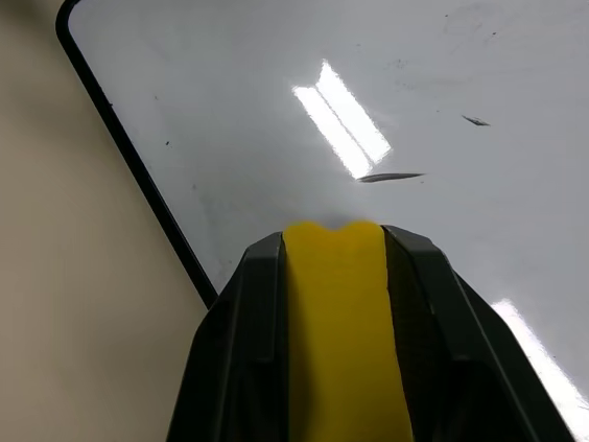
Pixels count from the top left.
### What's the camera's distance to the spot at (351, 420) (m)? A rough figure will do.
0.08 m

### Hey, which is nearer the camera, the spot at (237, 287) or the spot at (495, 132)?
The spot at (237, 287)

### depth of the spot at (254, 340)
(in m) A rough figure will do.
0.06 m

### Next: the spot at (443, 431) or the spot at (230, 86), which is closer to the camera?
The spot at (443, 431)

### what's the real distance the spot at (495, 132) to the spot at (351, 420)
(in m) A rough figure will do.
0.09 m

